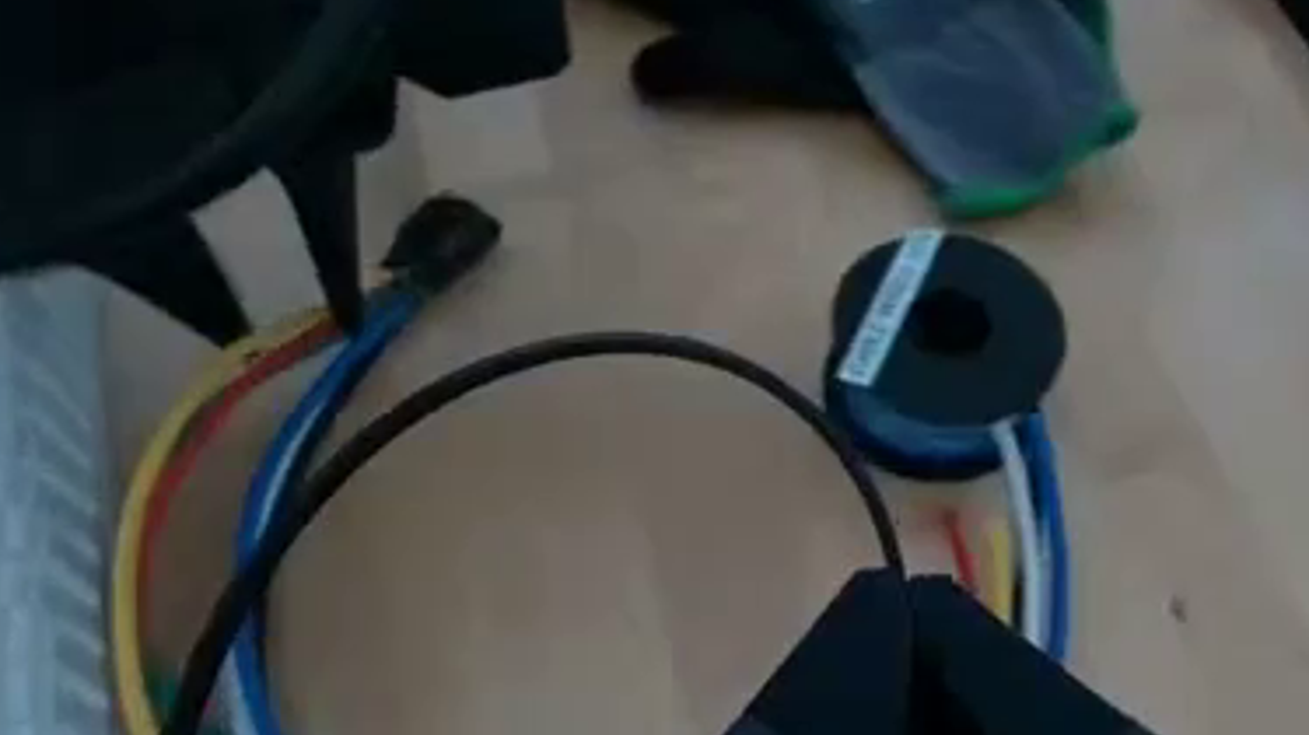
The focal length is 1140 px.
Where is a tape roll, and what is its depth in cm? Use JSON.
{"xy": [943, 362], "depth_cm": 33.1}
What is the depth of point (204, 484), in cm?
32.9
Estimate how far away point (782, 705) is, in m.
0.077
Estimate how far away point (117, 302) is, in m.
0.358
